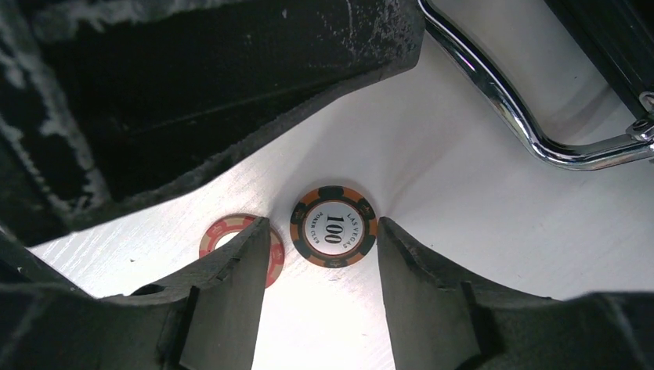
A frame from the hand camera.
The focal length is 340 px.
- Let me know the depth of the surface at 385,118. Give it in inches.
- It's 5.6 in away.
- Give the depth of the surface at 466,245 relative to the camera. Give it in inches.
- 6.3 in or so.
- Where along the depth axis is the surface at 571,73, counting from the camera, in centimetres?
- Around 13.6 cm.
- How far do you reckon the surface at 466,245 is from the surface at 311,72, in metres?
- ~0.126 m
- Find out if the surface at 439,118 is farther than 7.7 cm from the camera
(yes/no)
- yes
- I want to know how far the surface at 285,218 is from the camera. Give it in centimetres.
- The depth is 15.6 cm.
